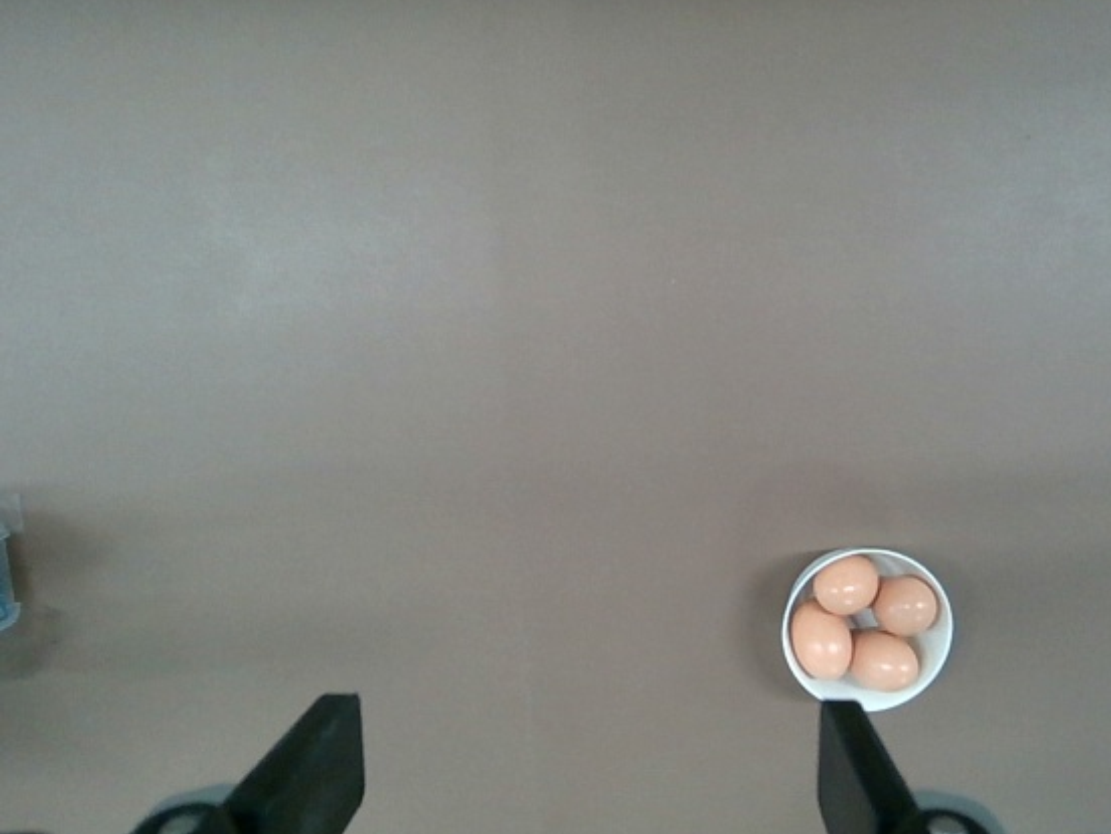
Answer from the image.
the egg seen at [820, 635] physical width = 4.0 centimeters.
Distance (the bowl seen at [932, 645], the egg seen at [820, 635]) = 8.2 centimeters.
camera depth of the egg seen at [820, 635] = 53.9 centimeters.
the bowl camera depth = 54.7 centimeters.
